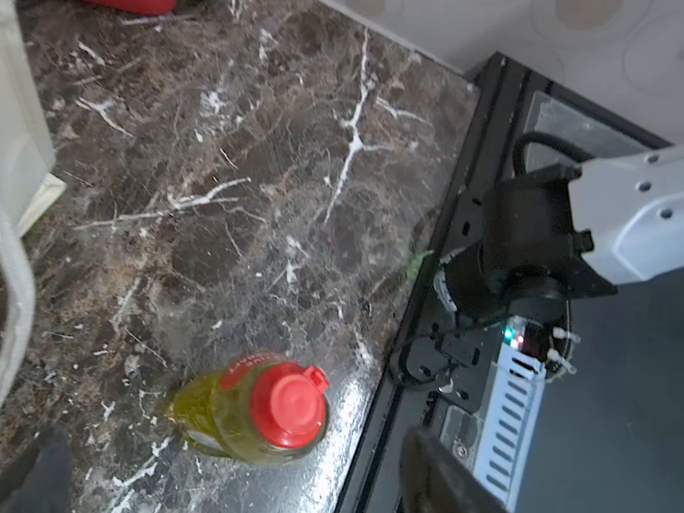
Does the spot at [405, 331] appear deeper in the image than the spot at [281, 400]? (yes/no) Yes.
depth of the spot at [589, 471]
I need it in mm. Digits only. 445
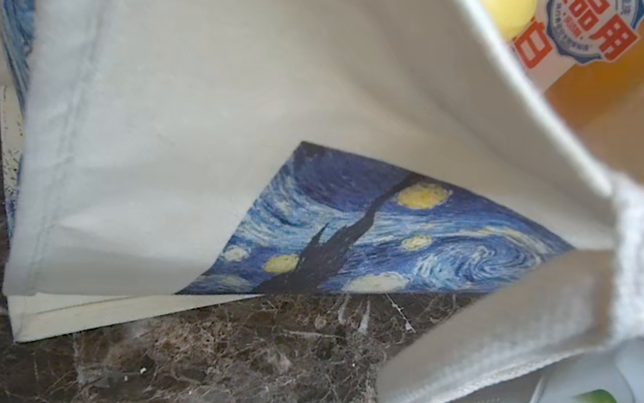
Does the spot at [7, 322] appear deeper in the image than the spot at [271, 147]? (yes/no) Yes.
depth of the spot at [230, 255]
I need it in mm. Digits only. 179
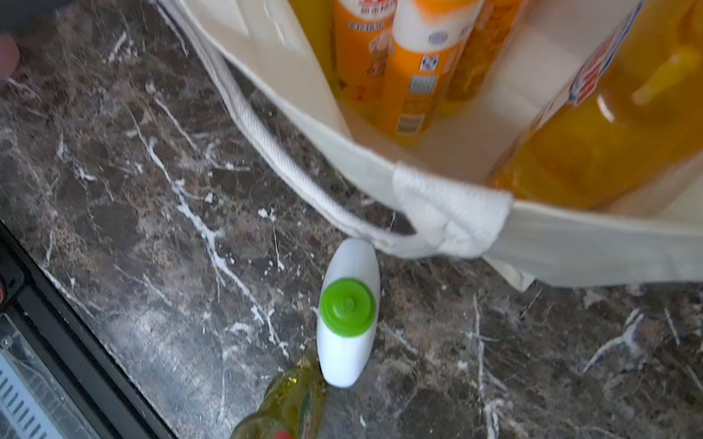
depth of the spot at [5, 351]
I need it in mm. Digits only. 355
